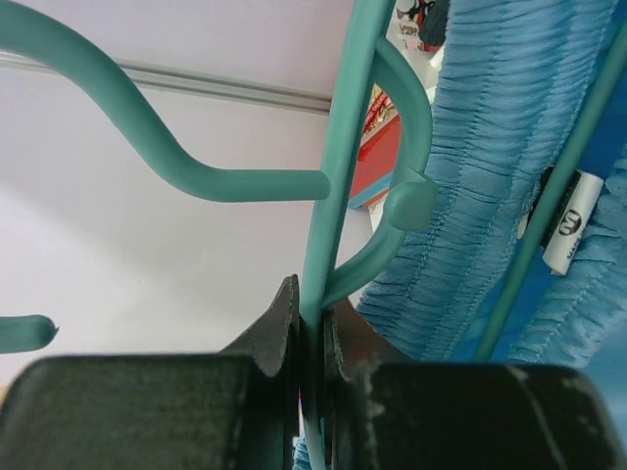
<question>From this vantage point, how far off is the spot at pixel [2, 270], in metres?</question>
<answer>0.499 m</answer>
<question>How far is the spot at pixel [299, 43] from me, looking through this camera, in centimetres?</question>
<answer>64.8 cm</answer>
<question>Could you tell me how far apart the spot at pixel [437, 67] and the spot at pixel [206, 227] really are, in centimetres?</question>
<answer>41.0 cm</answer>
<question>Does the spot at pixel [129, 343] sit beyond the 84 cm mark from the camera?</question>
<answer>No</answer>
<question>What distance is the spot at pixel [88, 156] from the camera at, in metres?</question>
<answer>0.585 m</answer>
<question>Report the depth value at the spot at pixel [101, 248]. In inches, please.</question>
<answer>21.7 in</answer>
